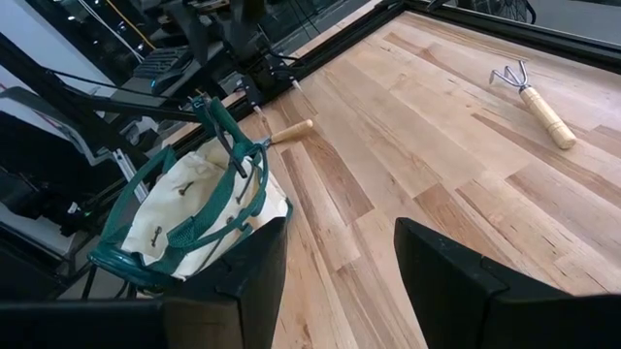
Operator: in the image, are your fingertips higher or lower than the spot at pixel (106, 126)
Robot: Lower
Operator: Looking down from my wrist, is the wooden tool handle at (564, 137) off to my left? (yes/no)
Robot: No
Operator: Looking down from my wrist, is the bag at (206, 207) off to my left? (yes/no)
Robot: Yes
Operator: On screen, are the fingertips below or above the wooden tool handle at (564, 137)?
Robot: Below
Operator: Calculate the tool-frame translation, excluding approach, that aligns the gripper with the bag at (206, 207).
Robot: Left: 5 in, down: 3 in
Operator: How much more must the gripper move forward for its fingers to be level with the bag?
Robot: ~7 in
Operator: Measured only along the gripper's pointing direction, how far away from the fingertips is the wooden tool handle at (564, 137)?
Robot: ~9 in
